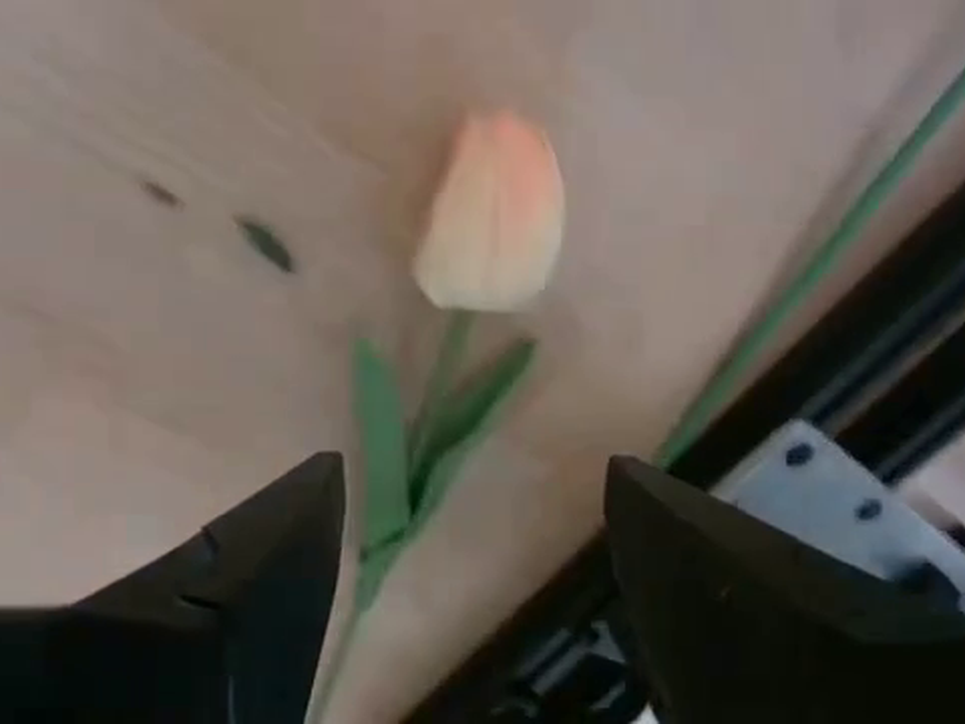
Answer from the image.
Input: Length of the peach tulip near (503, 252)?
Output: 4.8 cm
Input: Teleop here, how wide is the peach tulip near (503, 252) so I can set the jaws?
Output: 3.4 cm
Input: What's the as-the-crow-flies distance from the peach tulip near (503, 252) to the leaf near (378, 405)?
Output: 6.3 cm
